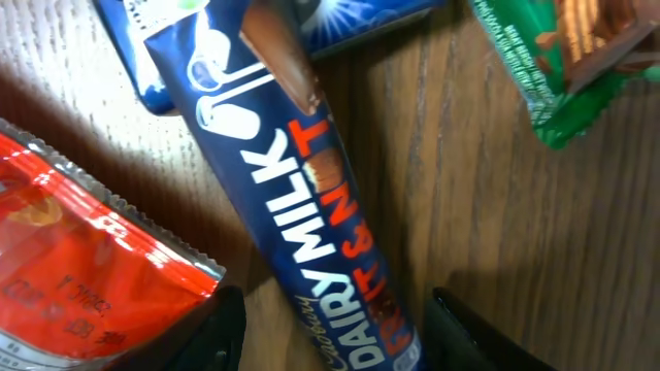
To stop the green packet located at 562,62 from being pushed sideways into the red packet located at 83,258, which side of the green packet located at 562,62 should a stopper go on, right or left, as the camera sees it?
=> left
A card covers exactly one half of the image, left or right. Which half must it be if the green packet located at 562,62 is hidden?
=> right
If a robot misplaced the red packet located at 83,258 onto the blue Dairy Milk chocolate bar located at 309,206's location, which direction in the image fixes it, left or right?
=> left
